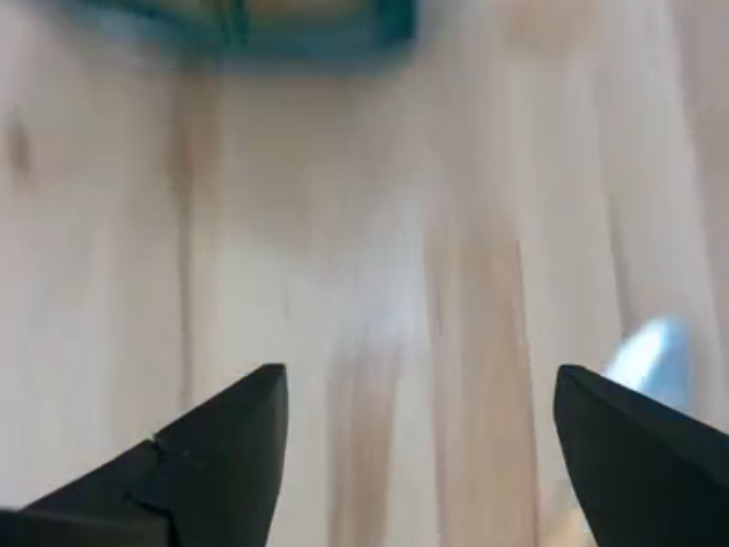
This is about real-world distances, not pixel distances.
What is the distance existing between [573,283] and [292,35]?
168mm

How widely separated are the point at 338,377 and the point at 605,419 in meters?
0.164

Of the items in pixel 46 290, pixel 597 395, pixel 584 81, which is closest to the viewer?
pixel 597 395

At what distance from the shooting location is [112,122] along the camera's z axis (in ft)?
0.843

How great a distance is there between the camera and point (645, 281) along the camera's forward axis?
26.7cm

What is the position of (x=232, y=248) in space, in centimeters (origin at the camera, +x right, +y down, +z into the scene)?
(-5.5, -1.0, 25.0)

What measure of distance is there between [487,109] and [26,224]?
0.206 metres

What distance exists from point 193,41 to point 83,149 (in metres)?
0.067

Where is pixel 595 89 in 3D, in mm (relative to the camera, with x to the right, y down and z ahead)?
(112, -89, 287)

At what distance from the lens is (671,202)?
0.278 m

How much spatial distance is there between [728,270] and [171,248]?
250mm

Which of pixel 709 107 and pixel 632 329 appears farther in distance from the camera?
pixel 709 107

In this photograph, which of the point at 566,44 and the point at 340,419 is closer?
the point at 340,419

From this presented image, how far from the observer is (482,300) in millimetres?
257

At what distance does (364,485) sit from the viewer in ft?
0.769

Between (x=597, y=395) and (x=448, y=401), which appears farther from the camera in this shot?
(x=448, y=401)

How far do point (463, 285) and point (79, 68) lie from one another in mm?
192

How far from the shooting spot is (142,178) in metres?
0.252

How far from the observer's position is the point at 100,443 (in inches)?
8.94

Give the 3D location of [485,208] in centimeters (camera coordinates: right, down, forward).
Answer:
(5.4, -2.9, 26.6)

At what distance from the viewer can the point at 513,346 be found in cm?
25.4

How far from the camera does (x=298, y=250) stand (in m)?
0.253

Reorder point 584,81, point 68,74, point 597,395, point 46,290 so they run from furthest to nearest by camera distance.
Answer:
point 584,81 → point 68,74 → point 46,290 → point 597,395
